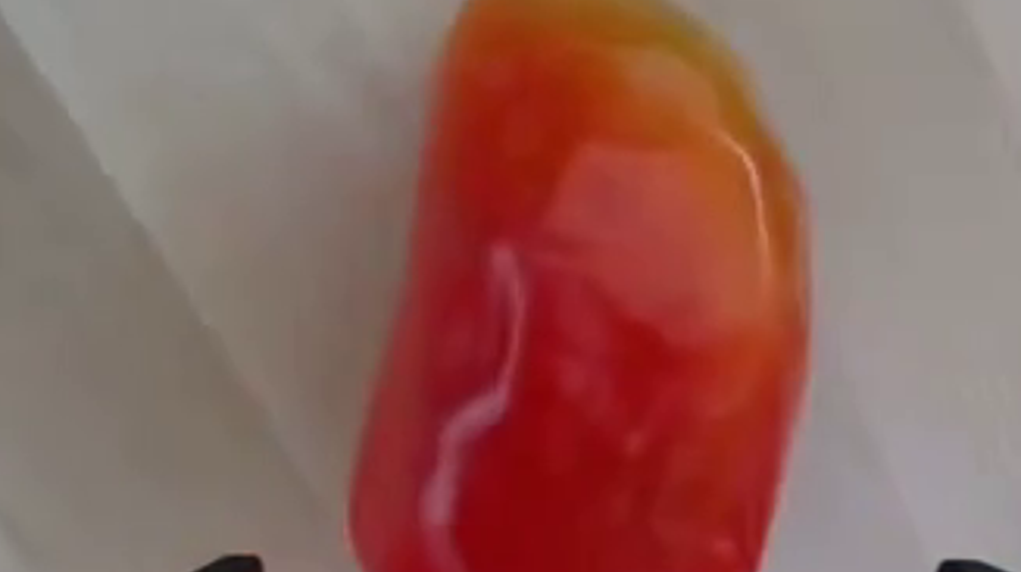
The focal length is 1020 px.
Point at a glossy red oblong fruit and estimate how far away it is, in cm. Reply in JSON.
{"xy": [591, 373], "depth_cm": 12.7}
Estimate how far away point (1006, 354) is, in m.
0.195
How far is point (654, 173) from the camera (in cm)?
12.6
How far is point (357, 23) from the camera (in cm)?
16.2
